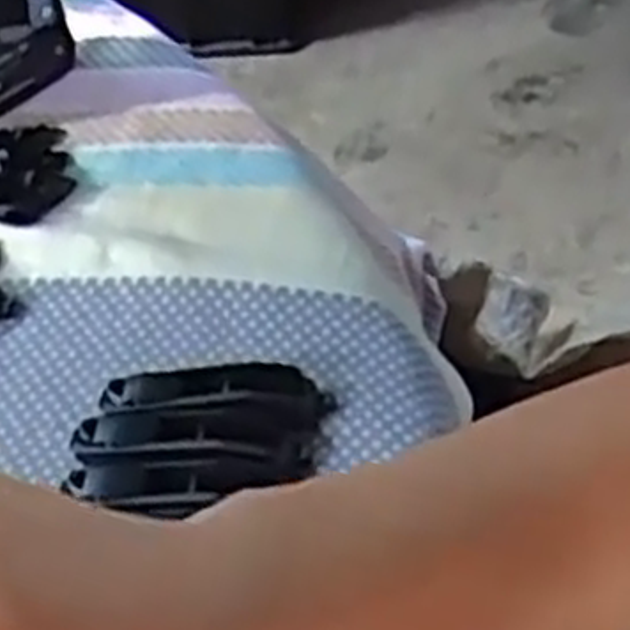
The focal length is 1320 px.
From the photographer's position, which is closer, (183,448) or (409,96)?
(183,448)

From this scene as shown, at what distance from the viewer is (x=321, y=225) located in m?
0.508

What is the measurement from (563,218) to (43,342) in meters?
1.275

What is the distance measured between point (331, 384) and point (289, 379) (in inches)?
0.62

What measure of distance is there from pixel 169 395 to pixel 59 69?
228 millimetres

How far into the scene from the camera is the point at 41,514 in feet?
0.824

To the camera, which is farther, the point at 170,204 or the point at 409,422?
the point at 170,204

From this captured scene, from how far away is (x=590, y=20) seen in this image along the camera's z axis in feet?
6.527

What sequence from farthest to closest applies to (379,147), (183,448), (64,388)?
(379,147), (64,388), (183,448)

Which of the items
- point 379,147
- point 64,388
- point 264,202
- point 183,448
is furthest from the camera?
point 379,147

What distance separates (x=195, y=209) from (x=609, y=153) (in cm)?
138.0

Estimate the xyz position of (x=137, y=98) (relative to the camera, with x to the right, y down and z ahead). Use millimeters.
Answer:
(-79, -96, 583)

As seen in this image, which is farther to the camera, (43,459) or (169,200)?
(169,200)

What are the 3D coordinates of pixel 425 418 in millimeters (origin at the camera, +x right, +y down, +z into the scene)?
(37, 35, 445)

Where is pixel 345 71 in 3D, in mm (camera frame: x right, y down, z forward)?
(45, -355, 1918)

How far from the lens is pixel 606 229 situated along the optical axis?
5.492ft

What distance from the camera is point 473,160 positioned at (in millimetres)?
1767

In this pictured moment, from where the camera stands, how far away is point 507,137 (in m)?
1.841

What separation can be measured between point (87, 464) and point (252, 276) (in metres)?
0.101

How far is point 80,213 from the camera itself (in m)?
0.524

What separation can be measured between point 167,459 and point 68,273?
11.5cm

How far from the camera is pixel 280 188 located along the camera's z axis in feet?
1.715

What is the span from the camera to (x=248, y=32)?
2150 millimetres
